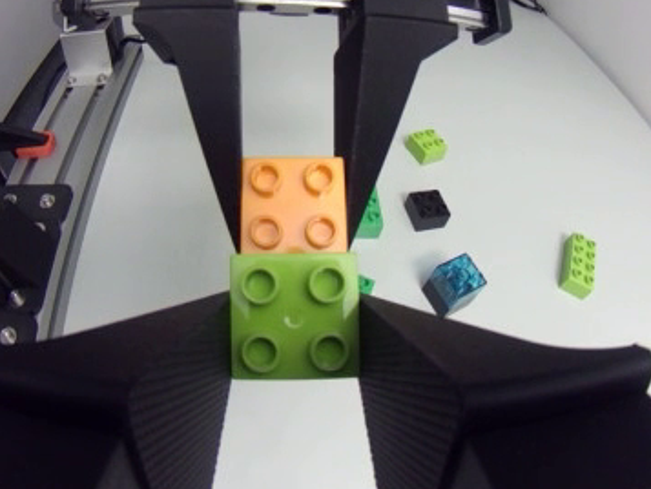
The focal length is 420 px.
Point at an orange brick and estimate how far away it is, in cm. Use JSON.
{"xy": [296, 205], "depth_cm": 12.1}
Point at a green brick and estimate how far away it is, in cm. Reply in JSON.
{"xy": [298, 314], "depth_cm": 9.4}
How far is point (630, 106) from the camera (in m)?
0.607
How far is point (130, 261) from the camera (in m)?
0.319
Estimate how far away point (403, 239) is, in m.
0.360
